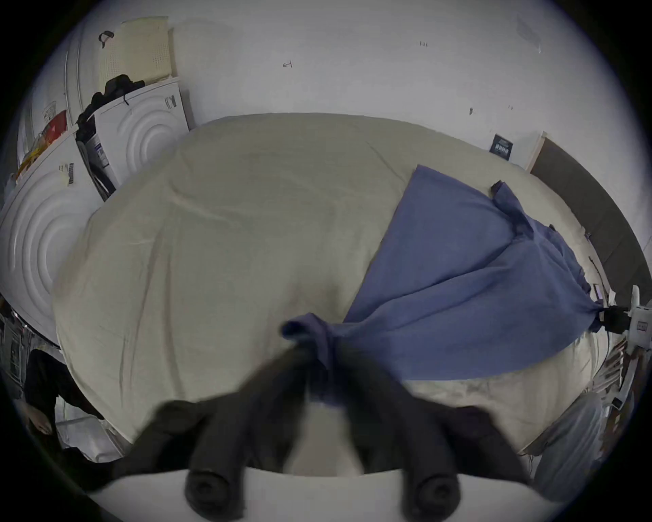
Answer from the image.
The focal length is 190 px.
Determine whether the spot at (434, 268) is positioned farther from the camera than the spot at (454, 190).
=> no
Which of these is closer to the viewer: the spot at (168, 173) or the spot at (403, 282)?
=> the spot at (403, 282)
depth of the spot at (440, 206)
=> 264 millimetres
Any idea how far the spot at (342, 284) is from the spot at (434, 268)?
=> 108 millimetres
